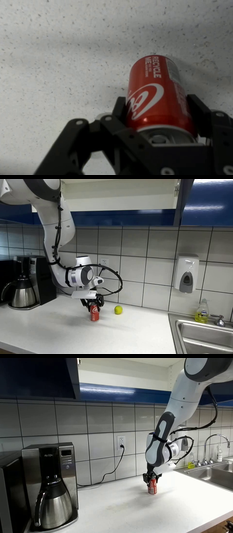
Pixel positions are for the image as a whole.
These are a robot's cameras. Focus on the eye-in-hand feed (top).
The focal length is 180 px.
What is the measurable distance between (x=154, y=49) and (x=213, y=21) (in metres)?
0.07

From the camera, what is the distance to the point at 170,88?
0.474 ft

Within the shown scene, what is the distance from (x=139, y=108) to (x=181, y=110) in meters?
0.03

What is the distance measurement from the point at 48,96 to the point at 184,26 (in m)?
0.21

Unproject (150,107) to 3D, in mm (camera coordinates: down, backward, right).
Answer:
(14, -131, 26)

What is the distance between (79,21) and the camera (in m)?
0.20

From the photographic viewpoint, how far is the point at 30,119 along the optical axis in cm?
30.3

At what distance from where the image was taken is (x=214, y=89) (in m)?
0.22

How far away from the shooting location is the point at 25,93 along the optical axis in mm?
273

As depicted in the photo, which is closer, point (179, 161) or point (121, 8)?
point (179, 161)

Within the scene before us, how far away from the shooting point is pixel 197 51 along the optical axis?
0.647 feet

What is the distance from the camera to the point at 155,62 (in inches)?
6.87

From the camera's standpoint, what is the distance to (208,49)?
19.4 centimetres

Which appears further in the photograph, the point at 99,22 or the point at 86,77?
the point at 86,77

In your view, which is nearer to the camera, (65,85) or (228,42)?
(228,42)

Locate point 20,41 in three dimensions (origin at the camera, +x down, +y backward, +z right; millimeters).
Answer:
(-58, -226, -120)

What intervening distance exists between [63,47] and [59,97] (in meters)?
0.08
